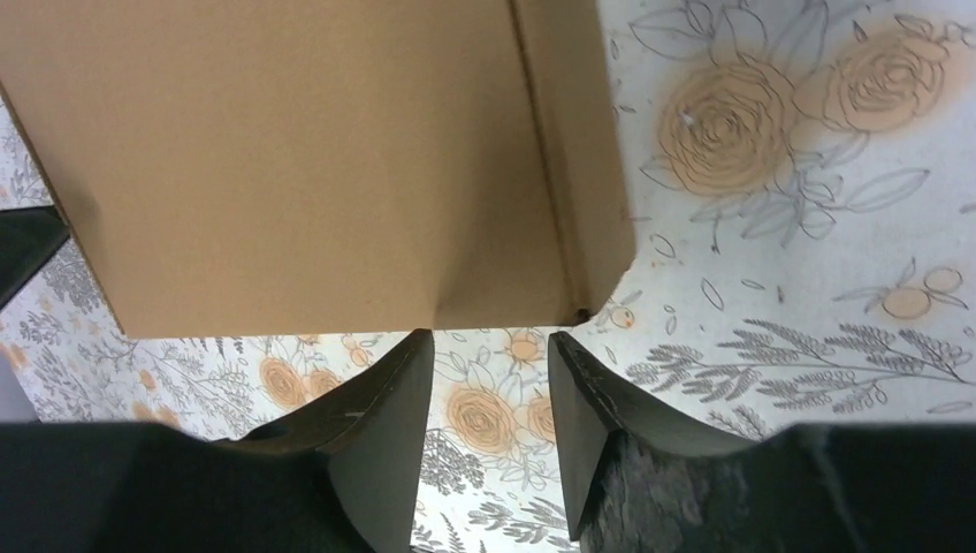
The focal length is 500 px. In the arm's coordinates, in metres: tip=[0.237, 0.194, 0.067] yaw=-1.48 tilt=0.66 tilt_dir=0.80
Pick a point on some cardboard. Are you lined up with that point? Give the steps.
Cardboard: pixel (330, 166)
Going straight down, the gripper lands at: (563, 272)
Offset right in the picture ≈ -0.055 m
Offset up in the picture ≈ 0.048 m
Picture right, in the arm's axes = (cos(yaw), sin(yaw)) = (cos(-1.48), sin(-1.48)) = (0.091, -0.996)
Picture up, in the arm's axes = (-sin(yaw), cos(yaw)) = (0.996, 0.091)
Move = offset right · picture right + offset up · picture up = -0.055 · (0.091, -0.996) + 0.048 · (0.996, 0.091) = (0.043, 0.059) m
Target = tip + move = (0.237, 0.194) + (0.043, 0.059) = (0.280, 0.253) m
Length of the move = √(0.043² + 0.059²) = 0.073 m
Lined up (within 0.02 m)? 0.073 ≥ 0.02, so no
